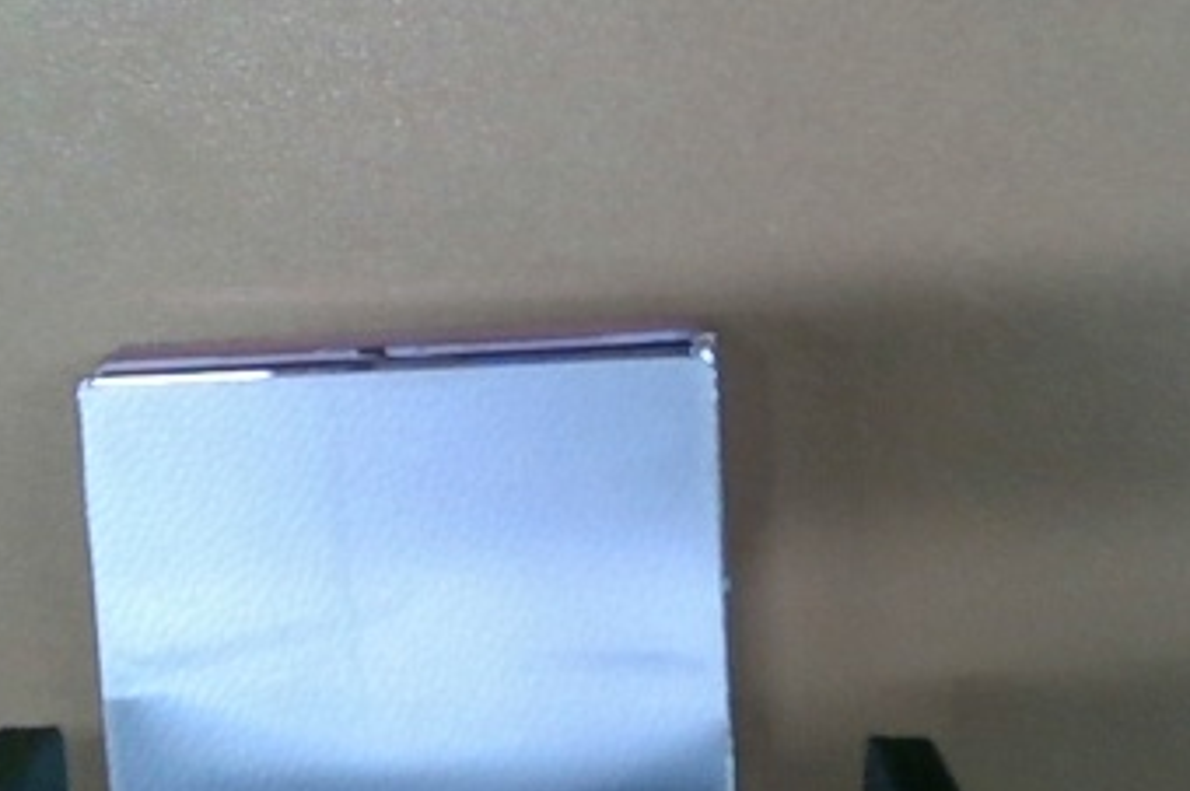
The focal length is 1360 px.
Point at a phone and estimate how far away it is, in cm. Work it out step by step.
Position in the image: (411, 694)
Edge pixels: (101, 717), (730, 685)
Apparent span = sqrt((730 - 101)^2 + (717 - 685)^2) = 630 px
True span: about 7.4 cm
Depth = focal length * true span / apparent span = 1360 * 7.4 / 630 = 16.0 cm
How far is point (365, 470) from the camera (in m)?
0.158
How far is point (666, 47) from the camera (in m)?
0.168
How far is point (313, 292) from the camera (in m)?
0.172
